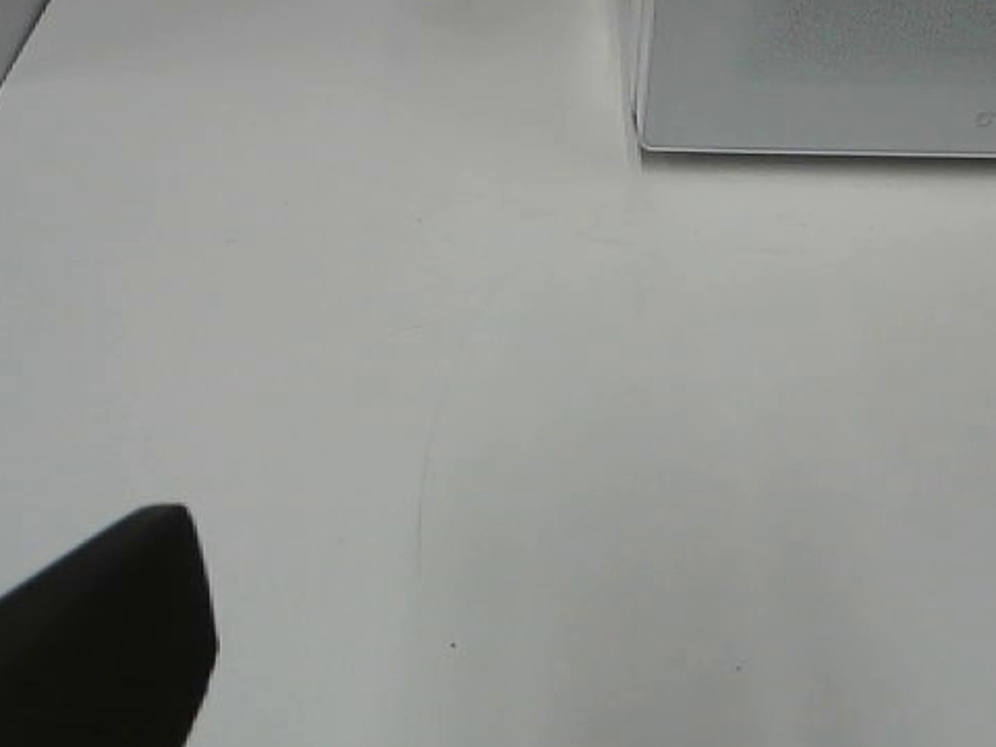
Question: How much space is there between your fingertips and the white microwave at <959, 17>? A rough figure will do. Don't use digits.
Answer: four hundred thirty-seven millimetres

